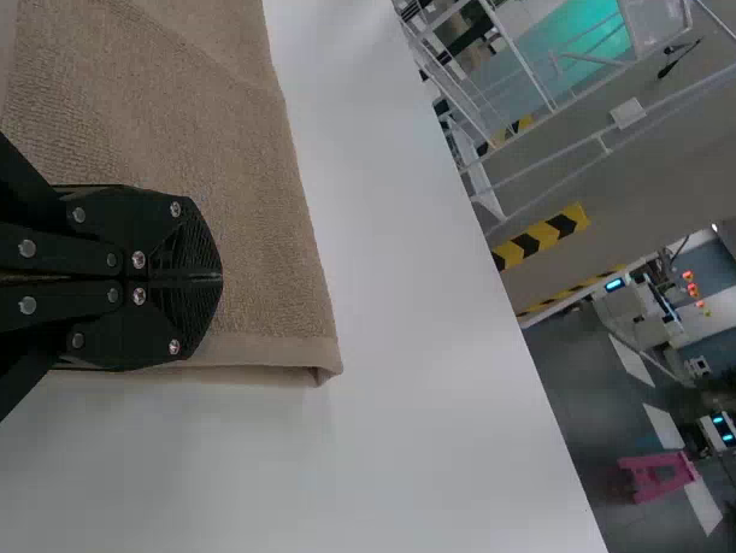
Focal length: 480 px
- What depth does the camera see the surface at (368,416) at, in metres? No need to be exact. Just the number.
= 0.26
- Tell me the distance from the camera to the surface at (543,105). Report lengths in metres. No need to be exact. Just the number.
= 2.49
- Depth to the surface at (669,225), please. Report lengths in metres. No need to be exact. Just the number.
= 2.39
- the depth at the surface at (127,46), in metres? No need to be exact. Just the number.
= 0.24
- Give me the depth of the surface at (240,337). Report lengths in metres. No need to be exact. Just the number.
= 0.21
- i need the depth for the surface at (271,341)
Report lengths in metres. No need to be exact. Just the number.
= 0.22
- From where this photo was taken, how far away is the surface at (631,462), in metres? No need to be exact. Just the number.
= 3.65
